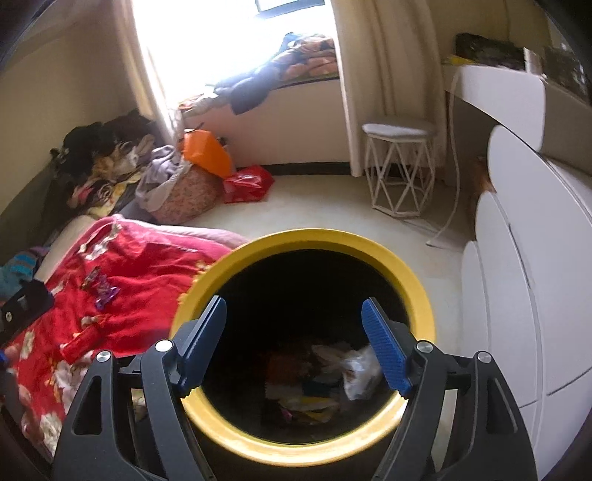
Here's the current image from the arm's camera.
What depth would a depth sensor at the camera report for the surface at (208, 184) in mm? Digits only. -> 1490
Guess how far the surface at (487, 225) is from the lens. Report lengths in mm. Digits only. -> 455
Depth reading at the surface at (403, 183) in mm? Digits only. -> 1165
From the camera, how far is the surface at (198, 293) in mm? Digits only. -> 251
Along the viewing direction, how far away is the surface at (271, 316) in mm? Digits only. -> 337
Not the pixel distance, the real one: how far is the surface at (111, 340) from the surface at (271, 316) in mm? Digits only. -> 267
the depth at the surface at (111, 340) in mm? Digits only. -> 237
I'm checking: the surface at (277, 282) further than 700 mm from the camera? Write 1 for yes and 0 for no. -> 0
